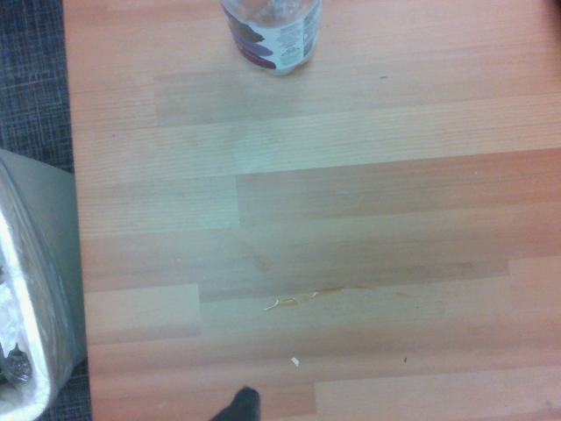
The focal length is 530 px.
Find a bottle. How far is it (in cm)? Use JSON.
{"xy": [270, 34], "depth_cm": 34.1}
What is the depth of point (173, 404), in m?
0.434
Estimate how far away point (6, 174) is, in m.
0.581
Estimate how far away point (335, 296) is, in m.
0.434
